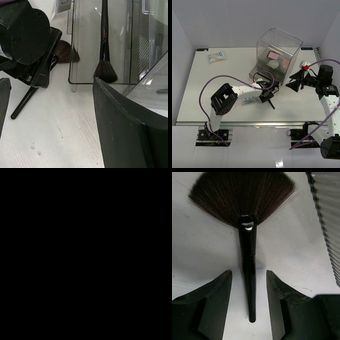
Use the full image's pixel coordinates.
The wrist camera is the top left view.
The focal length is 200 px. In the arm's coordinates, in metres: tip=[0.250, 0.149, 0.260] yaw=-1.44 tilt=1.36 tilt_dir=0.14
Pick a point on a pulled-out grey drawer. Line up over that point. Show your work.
Pulled-out grey drawer: at (81, 12)
Where the gripper would land: (62, 131)
Offset right in the image: about 0.044 m
Offset up in the image: about 0.263 m
Image right, in the arm's axes = (cos(yaw), sin(yaw)) = (cos(-1.44), sin(-1.44)) = (0.130, -0.991)
Image up, in the arm's axes = (-sin(yaw), cos(yaw)) = (0.991, 0.130)
Move = offset right * image right + offset up * image up = 0.044 * (0.130, -0.991) + 0.263 * (0.991, 0.130) = (0.266, -0.009) m
New position = tip + move = (0.250, 0.149) + (0.266, -0.009) = (0.516, 0.140) m
Distance to move = sqrt(0.266^2 + (-0.009)^2) = 0.266 m
Lined up before moving (within 0.02 m)? 0.266 >= 0.02, so no
